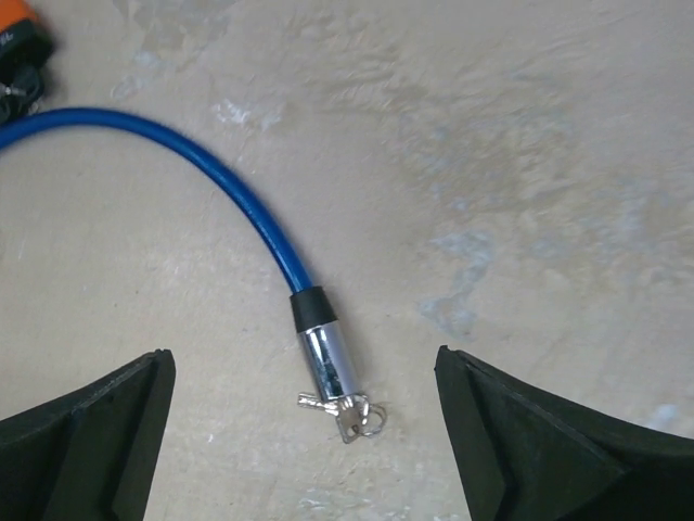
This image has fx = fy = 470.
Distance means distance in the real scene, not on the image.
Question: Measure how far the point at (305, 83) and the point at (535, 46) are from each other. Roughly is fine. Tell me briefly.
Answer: I get 13 cm.

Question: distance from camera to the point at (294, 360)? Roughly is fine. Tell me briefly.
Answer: Maybe 27 cm.

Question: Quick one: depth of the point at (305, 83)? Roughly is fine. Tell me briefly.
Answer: Approximately 28 cm.

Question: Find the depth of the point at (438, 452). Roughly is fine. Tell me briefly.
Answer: It's roughly 26 cm from the lens.

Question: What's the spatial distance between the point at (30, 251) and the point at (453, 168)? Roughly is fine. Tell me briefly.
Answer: Around 28 cm, point to point.

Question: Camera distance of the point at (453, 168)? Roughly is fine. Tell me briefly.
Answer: Depth: 26 cm.

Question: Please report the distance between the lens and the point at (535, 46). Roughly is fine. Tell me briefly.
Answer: I'd say 26 cm.

